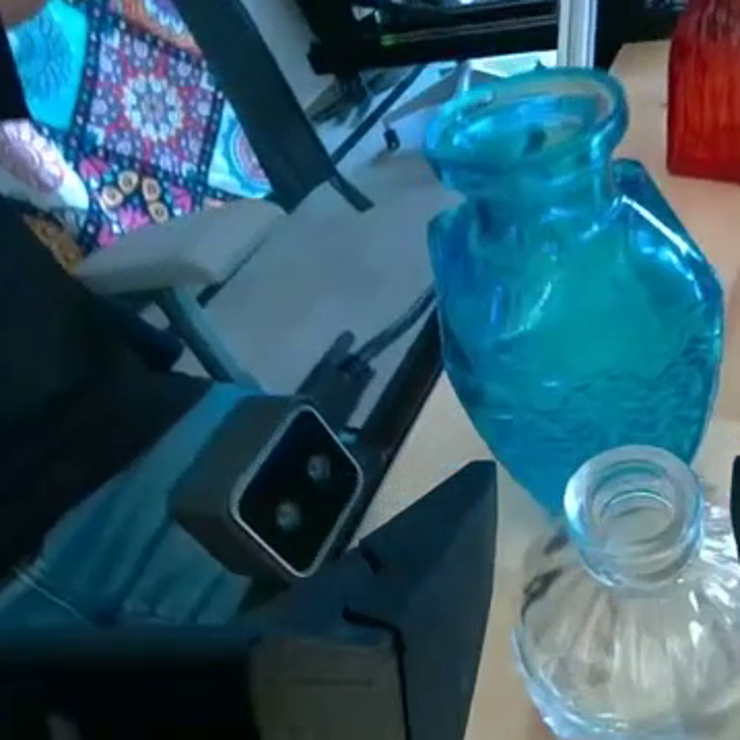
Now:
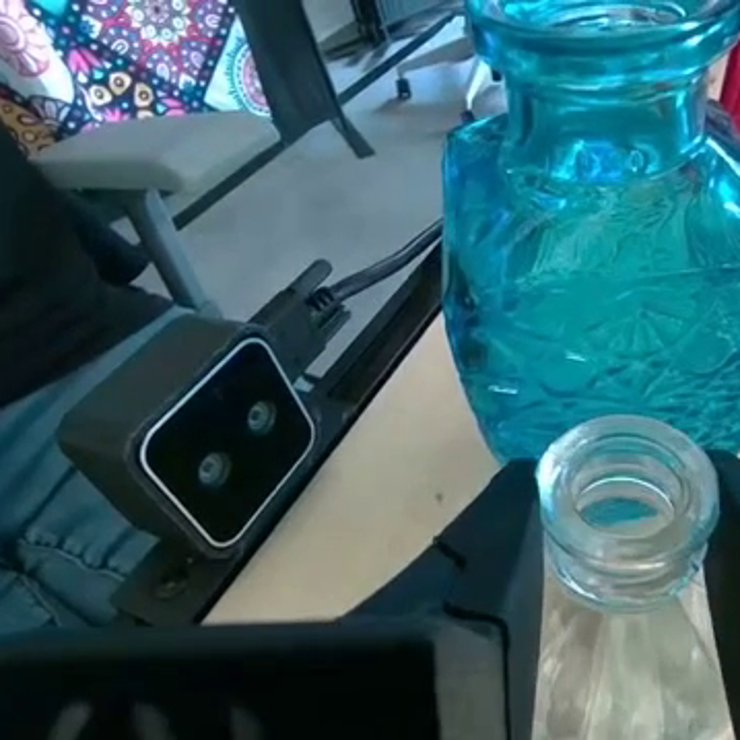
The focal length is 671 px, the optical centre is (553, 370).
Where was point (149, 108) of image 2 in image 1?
[158, 200]
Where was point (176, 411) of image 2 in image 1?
[253, 473]
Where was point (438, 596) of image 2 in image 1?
on the gripper
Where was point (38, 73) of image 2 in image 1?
[55, 186]
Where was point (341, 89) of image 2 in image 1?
[332, 150]
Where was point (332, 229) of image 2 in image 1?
[348, 283]
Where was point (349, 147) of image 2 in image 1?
[349, 203]
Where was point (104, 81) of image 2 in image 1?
[114, 182]
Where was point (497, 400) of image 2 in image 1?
[498, 425]
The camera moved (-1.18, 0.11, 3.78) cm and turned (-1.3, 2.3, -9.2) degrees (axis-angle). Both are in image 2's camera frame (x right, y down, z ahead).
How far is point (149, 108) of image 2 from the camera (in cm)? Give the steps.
Same point in image 1: (158, 200)
Lens distortion: small
With the camera's turn undone = (158, 200) rotated by (1.3, -2.3, 9.2) degrees = (153, 114)
Shift in y = 114 - 108 = 6 px, too small to triangulate
Estimated depth ≈ 171.9 cm
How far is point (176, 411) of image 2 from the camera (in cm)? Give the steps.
Same point in image 1: (253, 473)
Lens distortion: small
With the camera's turn undone = (253, 473) rotated by (1.3, -2.3, 9.2) degrees = (209, 407)
Shift in x = 209 - 176 = 33 px
Pixels from centre = 209 - 553 = -344 px
Depth = (focal length × move right - pixels from centre × move ahead) / shift = (671 × (-1.18) - (-344) × 3.78) / 33 = (-791.78 - (-1300.32)) / 33 = 508.54 / 33 = 15.4 cm
